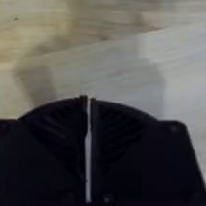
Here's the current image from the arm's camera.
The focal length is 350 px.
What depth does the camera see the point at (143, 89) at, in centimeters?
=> 30.7 centimeters
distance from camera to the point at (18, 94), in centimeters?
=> 29.1 centimeters
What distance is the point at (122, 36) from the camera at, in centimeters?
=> 29.5 centimeters
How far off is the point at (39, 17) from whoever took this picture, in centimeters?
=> 28.2 centimeters
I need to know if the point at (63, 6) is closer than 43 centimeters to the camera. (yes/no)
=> yes
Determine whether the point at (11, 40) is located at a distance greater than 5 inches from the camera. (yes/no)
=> yes
